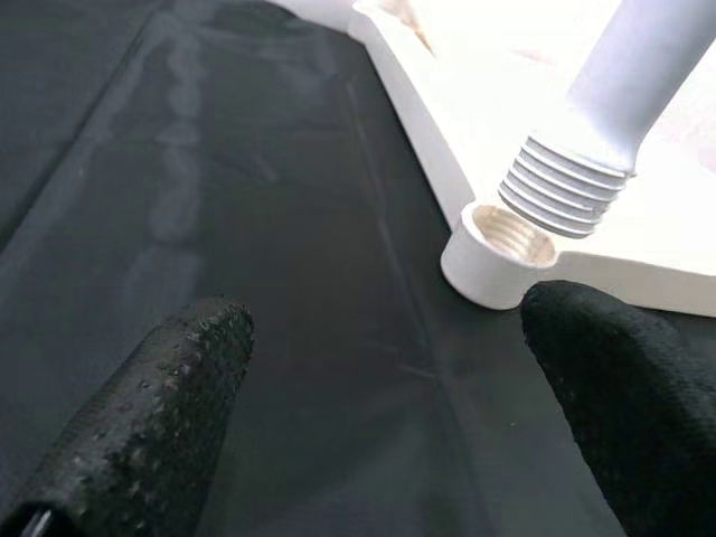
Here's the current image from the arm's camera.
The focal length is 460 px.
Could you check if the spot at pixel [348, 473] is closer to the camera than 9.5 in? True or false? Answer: True
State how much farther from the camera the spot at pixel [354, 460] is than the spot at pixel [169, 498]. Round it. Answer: 4 in
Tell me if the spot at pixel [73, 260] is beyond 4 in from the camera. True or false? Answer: True
